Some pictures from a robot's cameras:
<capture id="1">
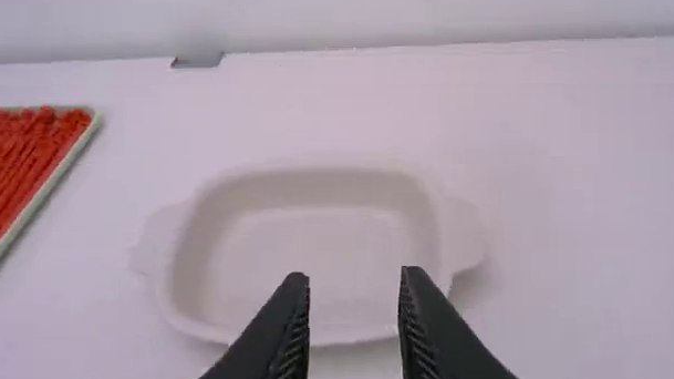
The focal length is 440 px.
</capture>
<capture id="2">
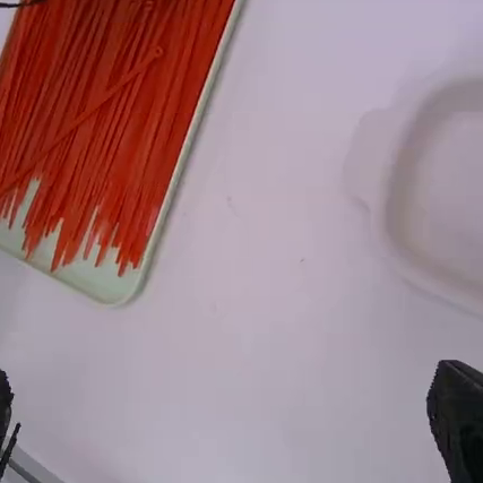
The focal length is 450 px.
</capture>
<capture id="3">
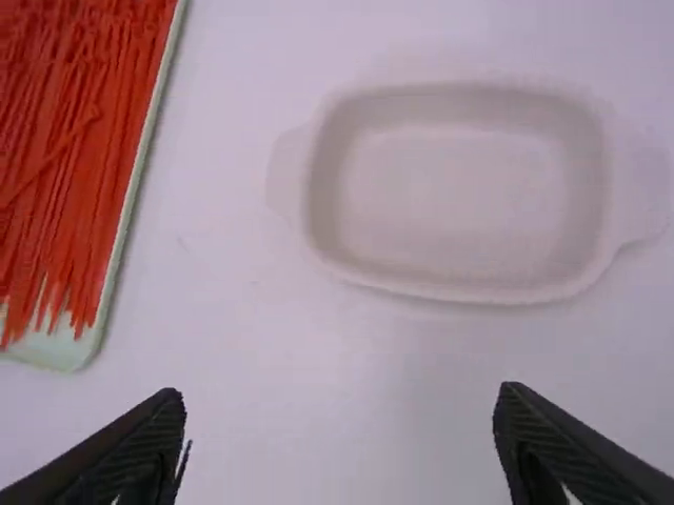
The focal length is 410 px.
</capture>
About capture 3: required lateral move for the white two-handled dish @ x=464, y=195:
Right
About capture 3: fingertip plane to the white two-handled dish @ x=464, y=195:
21.1 cm
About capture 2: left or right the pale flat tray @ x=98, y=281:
Left
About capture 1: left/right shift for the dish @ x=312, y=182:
Left: 3.5 cm
